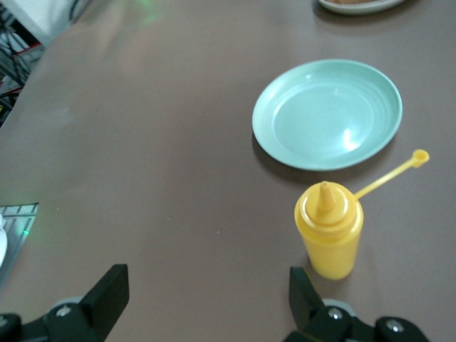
Operator: Does the mint-green plate @ (328, 113) come in wider than 30 centimetres?
Robot: no
Operator: What vertical direction in the picture is the mint-green plate @ (328, 113) from the yellow plastic squeeze bottle @ (328, 211), up or down?
Robot: up
Operator: What is the depth of the yellow plastic squeeze bottle @ (328, 211) relative to the mint-green plate @ (328, 113), as seen from the camera: farther or closer?
Robot: closer
Operator: which direction does the mint-green plate @ (328, 113) have to move sideways to be centered in the pic?
Robot: left
